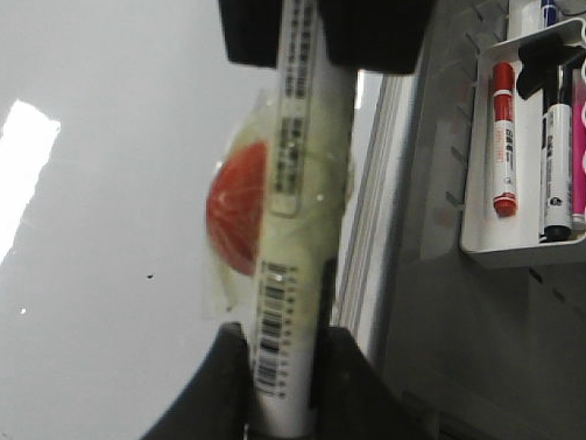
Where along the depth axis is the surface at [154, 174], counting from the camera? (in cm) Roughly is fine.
Roughly 28 centimeters.
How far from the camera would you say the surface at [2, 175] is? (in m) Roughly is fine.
I'd estimate 0.27 meters.
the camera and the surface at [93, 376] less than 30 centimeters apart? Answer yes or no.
Yes.
